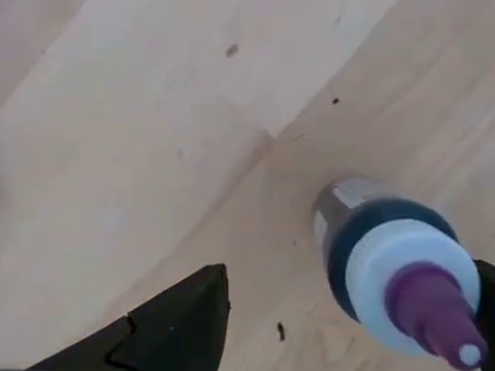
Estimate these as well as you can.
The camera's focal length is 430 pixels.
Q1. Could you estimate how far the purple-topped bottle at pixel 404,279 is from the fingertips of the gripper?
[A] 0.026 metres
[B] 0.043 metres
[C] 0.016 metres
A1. A

